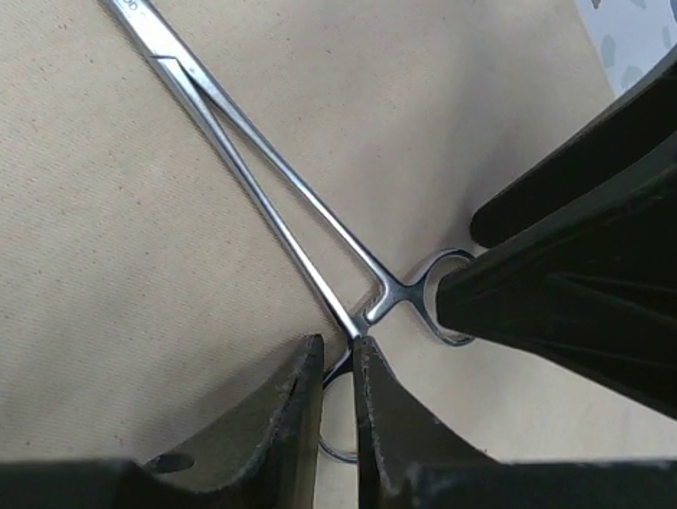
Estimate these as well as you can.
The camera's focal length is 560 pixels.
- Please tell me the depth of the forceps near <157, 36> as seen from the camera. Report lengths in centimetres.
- ~12.8 cm.
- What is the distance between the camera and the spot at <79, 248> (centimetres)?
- ~12.1 cm.
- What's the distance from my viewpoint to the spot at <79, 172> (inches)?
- ~4.8 in.
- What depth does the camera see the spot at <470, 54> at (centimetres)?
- ~18.2 cm.
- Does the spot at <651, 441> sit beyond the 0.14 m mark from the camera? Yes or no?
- Yes.
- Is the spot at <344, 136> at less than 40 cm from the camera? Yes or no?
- Yes.
